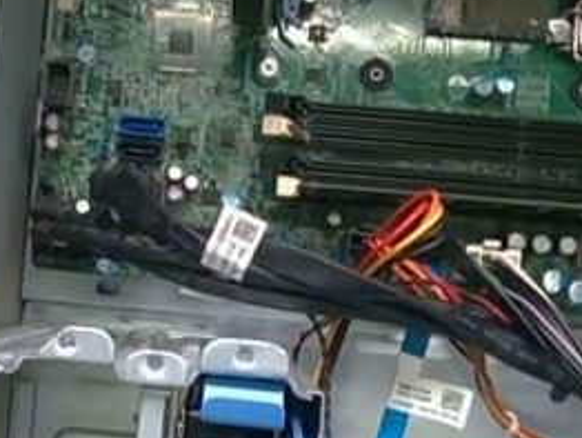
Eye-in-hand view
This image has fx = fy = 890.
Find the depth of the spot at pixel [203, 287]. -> 25.8 centimeters
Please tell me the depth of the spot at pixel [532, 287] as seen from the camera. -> 28.1 centimeters
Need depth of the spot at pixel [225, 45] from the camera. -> 32.5 centimeters
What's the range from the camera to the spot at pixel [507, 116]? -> 33.1 centimeters
